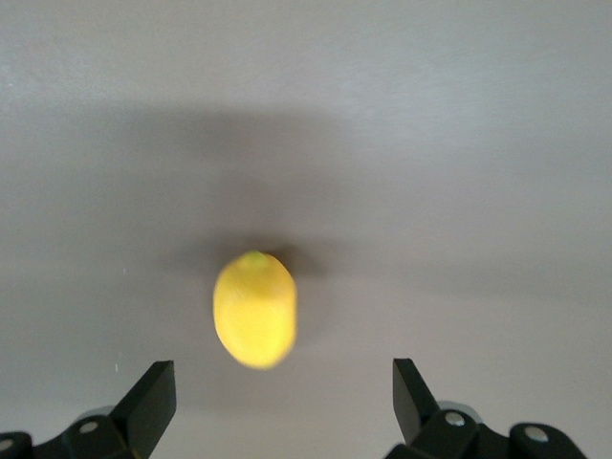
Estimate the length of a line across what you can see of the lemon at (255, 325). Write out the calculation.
True size ~ 8.6 cm
Endpoints: (255, 251), (255, 368)
Apparent size = 368 - 251 = 117 px
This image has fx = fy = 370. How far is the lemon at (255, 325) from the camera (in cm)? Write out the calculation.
Depth = focal length * true size / apparent size = 370 * 8.6 / 117 = 27.2 cm
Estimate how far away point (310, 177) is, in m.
0.278
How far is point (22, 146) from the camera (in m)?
0.278
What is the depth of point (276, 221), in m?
0.289
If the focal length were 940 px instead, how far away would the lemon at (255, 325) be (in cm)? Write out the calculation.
Depth = focal length * true size / apparent size = 940 * 8.6 / 117 = 69.1 cm
